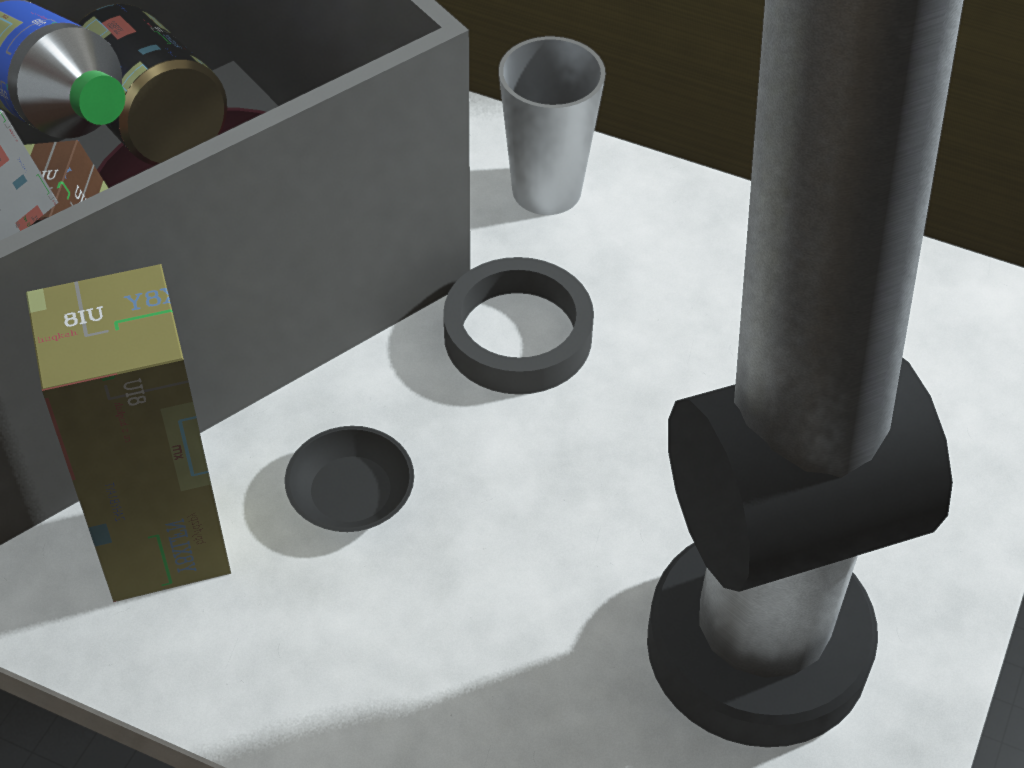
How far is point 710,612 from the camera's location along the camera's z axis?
0.910 metres

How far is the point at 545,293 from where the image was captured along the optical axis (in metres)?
1.127

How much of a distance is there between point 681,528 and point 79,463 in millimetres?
365

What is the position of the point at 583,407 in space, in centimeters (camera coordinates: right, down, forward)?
(4.6, 1.5, 107.5)

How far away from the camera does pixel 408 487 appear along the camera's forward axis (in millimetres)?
1014

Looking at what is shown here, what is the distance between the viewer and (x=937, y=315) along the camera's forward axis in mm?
1128

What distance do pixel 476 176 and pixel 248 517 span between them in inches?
12.88

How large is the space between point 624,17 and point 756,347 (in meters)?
0.845

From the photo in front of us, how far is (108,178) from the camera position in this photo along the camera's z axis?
1.138 meters

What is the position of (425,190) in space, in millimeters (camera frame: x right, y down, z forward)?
(-54, -121, 1041)

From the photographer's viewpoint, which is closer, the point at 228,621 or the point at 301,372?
the point at 228,621

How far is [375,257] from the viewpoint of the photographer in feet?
3.458

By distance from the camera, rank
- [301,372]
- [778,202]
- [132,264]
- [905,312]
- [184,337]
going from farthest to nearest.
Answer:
[301,372]
[184,337]
[132,264]
[905,312]
[778,202]

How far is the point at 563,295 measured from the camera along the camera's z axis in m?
1.114

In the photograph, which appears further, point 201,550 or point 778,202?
point 201,550

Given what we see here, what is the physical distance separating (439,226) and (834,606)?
368 mm

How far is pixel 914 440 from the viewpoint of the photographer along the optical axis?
784mm
